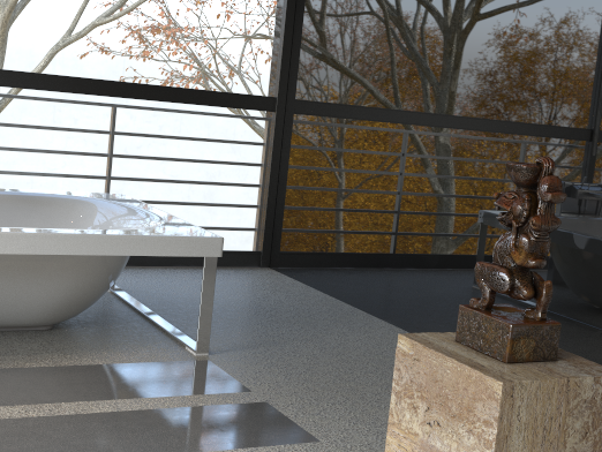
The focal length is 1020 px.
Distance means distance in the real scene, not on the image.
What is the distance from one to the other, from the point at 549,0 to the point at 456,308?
4.83ft

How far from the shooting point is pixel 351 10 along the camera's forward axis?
18.8 feet

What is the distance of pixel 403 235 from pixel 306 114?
4.27 feet

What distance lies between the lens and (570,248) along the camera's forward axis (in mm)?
4106

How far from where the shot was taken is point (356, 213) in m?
5.60

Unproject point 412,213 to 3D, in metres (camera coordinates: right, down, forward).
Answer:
(0.56, -0.06, 5.12)

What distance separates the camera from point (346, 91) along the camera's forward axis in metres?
5.74

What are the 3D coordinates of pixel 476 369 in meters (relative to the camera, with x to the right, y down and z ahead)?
(0.31, 0.25, 1.78)

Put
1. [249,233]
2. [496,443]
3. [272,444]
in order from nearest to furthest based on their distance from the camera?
[496,443]
[272,444]
[249,233]

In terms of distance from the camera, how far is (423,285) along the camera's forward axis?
502 cm

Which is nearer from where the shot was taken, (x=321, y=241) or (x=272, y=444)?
(x=272, y=444)

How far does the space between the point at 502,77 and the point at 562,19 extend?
432mm

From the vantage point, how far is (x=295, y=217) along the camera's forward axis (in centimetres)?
624

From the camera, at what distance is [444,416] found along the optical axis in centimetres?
185

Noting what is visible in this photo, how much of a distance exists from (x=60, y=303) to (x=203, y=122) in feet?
12.8

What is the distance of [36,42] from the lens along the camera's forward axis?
732cm

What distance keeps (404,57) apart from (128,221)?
164 centimetres

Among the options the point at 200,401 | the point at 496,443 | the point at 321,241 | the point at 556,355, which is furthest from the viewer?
the point at 321,241

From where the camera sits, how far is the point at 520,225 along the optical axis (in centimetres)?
187

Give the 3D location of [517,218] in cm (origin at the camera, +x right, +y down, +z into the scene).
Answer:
(40, -1, 188)

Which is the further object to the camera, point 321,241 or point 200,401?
point 321,241

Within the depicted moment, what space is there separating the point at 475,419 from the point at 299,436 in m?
1.74

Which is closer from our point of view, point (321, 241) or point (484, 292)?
point (484, 292)
